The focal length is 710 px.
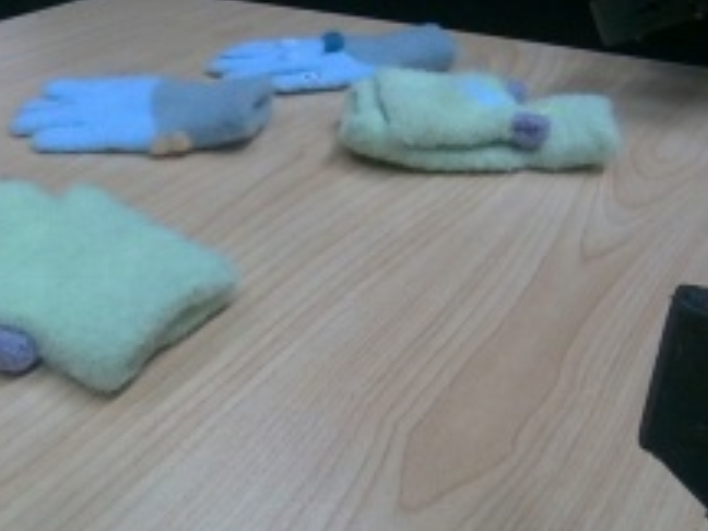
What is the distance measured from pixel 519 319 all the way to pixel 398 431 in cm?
6.3

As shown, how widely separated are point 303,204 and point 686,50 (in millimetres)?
315

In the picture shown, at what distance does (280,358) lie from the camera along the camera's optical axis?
20.1cm

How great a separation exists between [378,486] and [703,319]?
3.73 inches

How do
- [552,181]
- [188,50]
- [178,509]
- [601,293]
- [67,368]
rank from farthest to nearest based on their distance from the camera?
1. [188,50]
2. [552,181]
3. [601,293]
4. [67,368]
5. [178,509]

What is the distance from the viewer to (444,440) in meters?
0.180

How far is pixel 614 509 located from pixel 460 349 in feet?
0.196

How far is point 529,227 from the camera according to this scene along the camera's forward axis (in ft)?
0.900

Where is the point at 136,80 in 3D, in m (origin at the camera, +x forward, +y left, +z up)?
(0.359, 0.114, 0.097)

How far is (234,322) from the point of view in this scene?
0.703 feet

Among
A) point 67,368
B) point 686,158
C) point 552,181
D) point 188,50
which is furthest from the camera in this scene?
point 188,50

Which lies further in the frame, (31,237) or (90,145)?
(90,145)

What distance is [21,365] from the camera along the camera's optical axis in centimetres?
18.2

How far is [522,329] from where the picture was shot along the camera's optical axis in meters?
0.221

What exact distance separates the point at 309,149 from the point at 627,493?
0.203 metres

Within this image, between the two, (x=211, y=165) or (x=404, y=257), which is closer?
(x=404, y=257)

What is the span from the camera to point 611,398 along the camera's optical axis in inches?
7.81

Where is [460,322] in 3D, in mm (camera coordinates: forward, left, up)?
(222, -31, -17)

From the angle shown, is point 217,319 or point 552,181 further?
point 552,181

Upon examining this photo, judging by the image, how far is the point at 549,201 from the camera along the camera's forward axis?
292mm

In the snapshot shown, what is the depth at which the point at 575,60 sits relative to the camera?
44.6 cm

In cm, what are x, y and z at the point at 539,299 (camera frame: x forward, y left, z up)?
(23.5, -5.6, -1.1)

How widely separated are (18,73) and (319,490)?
360mm
